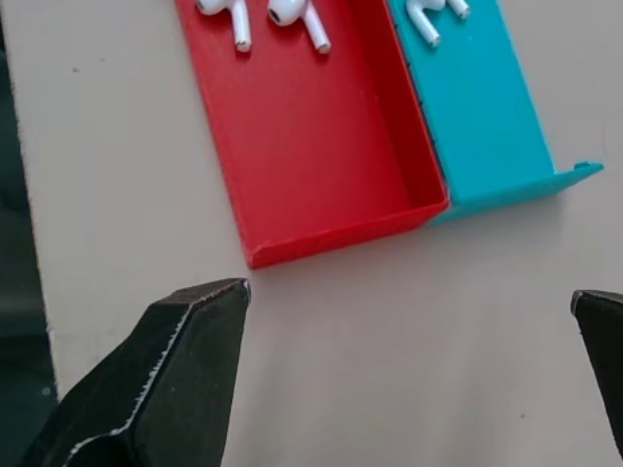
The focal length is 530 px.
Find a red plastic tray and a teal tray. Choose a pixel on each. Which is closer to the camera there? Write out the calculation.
Red plastic tray: pixel (326, 153), depth: about 21.0 cm
Teal tray: pixel (470, 82), depth: about 23.3 cm
Compare the depths: 21.0 < 23.3
Closer: red plastic tray
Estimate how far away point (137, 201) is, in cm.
18.9
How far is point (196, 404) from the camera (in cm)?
7.2
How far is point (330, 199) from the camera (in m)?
0.206
